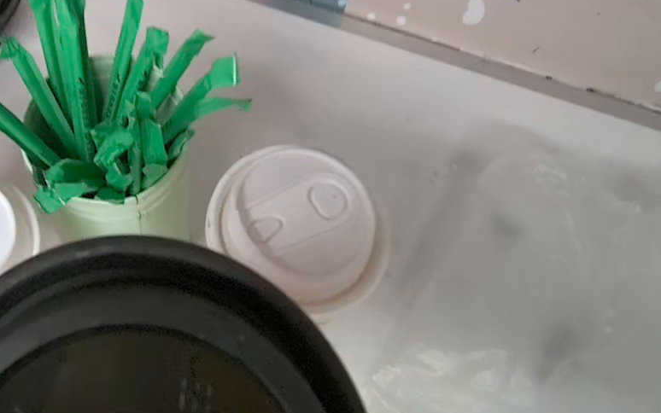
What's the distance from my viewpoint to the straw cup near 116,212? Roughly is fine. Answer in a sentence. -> The camera is 12 in from the straw cup near 116,212.
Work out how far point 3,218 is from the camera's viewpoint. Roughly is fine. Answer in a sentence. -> It's 10 in away.
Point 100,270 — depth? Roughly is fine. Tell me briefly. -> Approximately 4 in.
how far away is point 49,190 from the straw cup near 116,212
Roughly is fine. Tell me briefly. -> Around 2 in.
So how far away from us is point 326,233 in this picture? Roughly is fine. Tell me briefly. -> About 12 in.
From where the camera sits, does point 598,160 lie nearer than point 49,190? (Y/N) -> N
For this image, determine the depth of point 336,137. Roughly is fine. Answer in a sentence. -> It's 21 in away.
